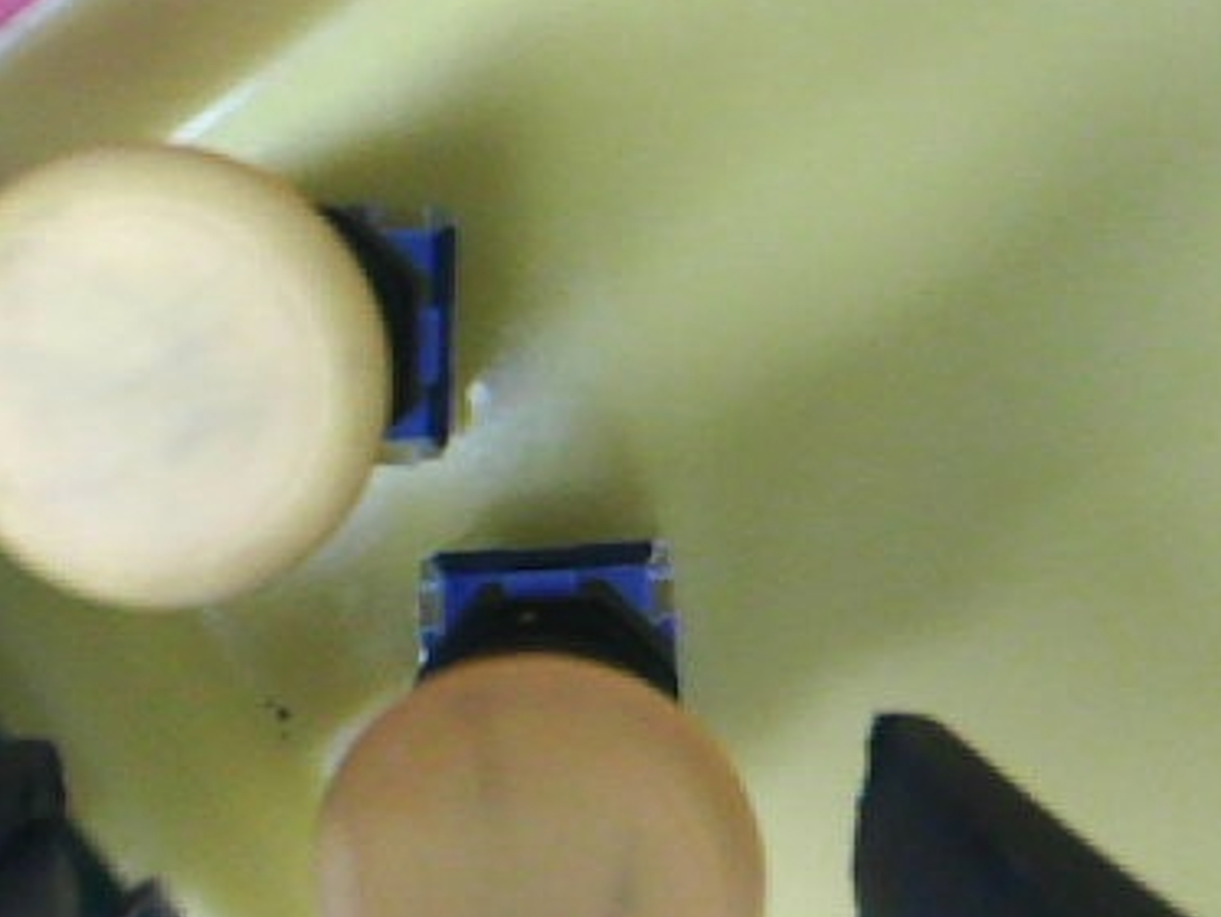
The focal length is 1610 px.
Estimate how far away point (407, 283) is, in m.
0.175
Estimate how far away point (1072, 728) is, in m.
0.205
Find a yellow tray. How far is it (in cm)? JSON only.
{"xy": [947, 90], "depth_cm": 19.9}
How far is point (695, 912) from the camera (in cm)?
13.5
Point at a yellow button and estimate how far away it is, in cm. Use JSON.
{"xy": [155, 368], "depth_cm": 13.3}
